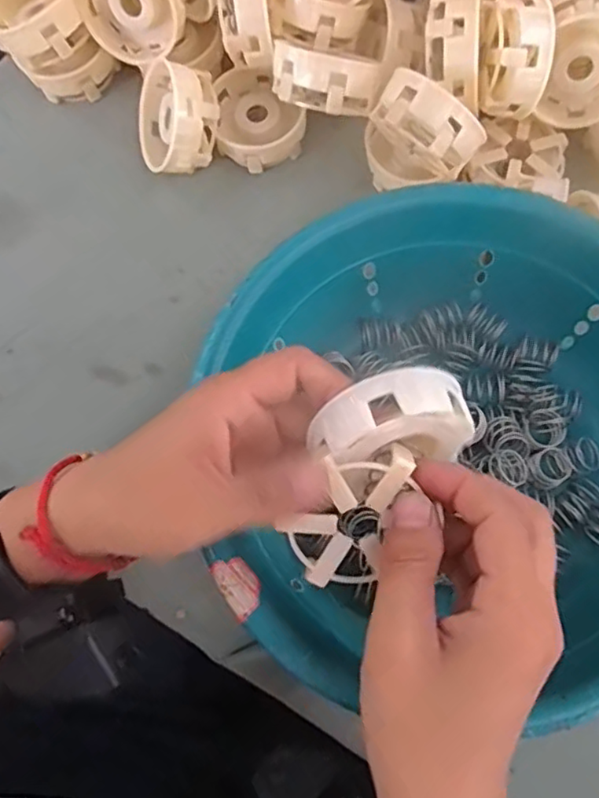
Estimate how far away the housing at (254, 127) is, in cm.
42.3
